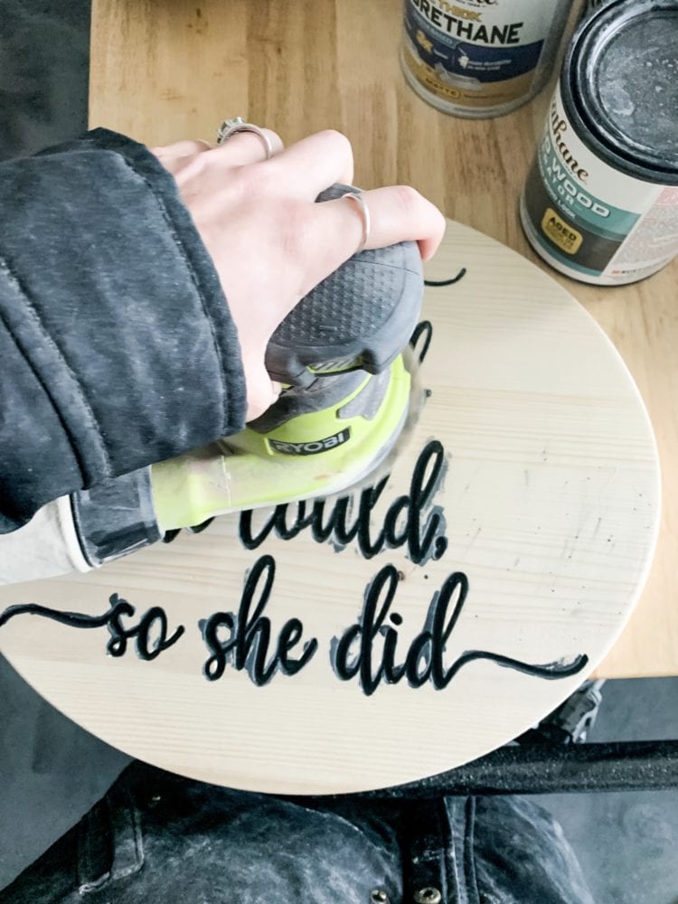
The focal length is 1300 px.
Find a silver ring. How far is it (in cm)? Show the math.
Position in the image: (362, 215)
Edges: (357, 192), (364, 246)
Size in the image = sqrt((364 - 357)^2 + (246 - 192)^2) = 54 px
Physical size ≈ 2.2 cm
Distance = focal length * physical size / size in the image = 1300 * 2.2 / 54 = 53.0 cm
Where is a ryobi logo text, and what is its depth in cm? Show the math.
Position in the image: (311, 445)
Edges: (273, 449), (348, 438)
Size in the image = sqrt((348 - 273)^2 + (449 - 438)^2) = 76 px
Physical size ≈ 3.7 cm
Distance = focal length * physical size / size in the image = 1300 * 3.7 / 76 = 63.3 cm
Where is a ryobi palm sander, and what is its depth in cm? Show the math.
Position in the image: (293, 431)
Edges: (0, 576), (423, 287)
Size in the image = sqrt((423 - 0)^2 + (576 - 287)^2) = 512 px
Physical size ≈ 24.4 cm
Distance = focal length * physical size / size in the image = 1300 * 24.4 / 512 = 62.0 cm
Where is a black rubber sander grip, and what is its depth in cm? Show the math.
Position in the image: (351, 314)
Edges: (278, 381), (418, 249)
Size in the image = sqrt((418 - 278)^2 + (381 - 249)^2) = 192 px
Physical size ≈ 7.7 cm
Distance = focal length * physical size / size in the image = 1300 * 7.7 / 192 = 52.1 cm
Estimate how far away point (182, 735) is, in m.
0.645
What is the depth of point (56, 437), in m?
0.463
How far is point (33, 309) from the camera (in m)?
0.446
